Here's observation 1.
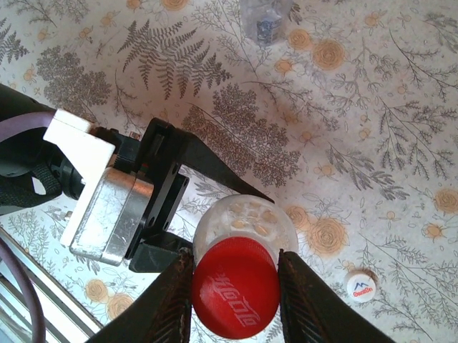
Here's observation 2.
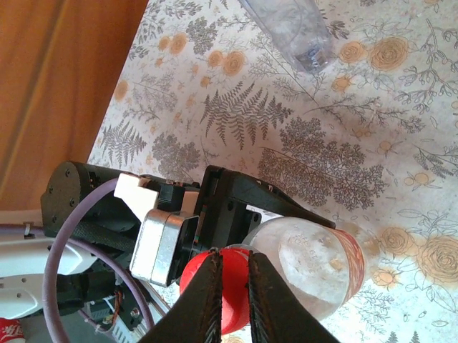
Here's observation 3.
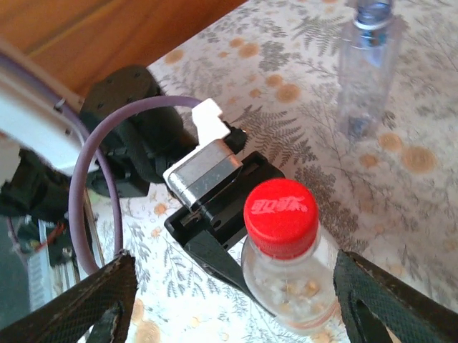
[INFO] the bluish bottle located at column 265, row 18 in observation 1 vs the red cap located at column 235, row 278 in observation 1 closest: the red cap
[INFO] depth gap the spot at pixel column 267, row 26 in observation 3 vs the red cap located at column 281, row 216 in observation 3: 45.9 cm
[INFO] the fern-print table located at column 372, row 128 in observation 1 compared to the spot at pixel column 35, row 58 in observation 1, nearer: the fern-print table located at column 372, row 128 in observation 1
